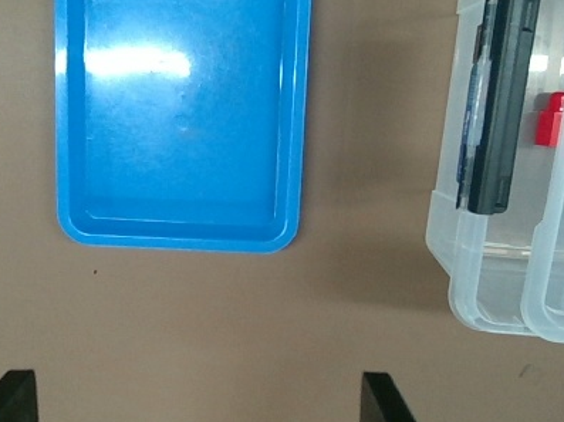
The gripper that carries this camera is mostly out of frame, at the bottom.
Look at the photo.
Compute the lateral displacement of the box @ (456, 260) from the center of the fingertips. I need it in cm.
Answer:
Right 20.0 centimeters
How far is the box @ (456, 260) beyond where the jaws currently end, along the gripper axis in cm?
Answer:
30.4 centimeters
